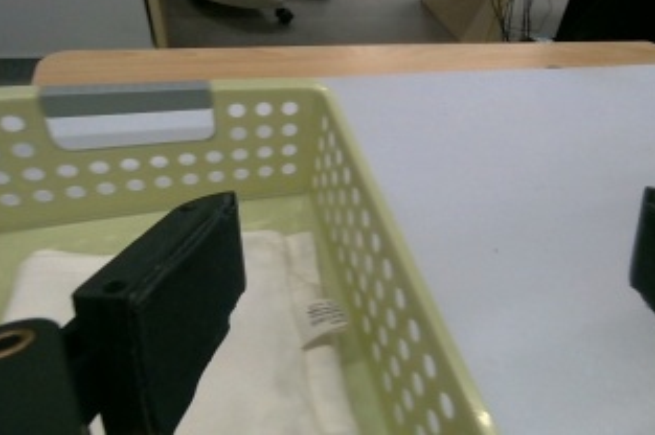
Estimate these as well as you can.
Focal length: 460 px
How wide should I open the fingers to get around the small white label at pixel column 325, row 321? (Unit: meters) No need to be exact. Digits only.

0.02

